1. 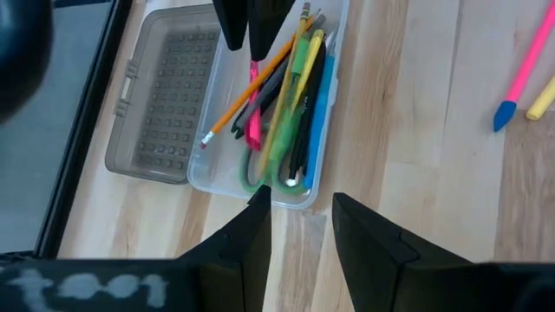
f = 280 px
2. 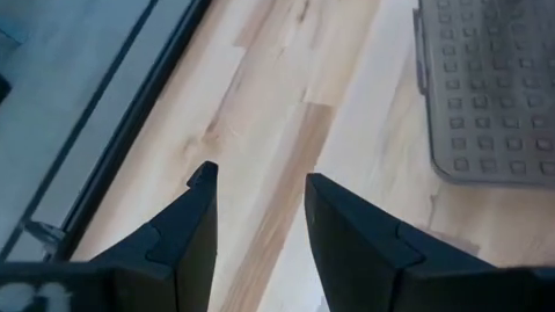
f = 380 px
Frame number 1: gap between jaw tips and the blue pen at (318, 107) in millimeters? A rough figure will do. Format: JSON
{"answer_mm": 175}
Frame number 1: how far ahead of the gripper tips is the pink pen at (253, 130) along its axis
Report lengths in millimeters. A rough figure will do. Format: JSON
{"answer_mm": 179}
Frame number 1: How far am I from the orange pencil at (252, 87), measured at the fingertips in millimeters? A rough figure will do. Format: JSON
{"answer_mm": 205}
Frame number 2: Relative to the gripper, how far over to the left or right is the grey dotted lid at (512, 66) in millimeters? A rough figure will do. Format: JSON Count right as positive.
{"right_mm": 200}
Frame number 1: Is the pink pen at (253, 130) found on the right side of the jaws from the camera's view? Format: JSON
{"answer": false}
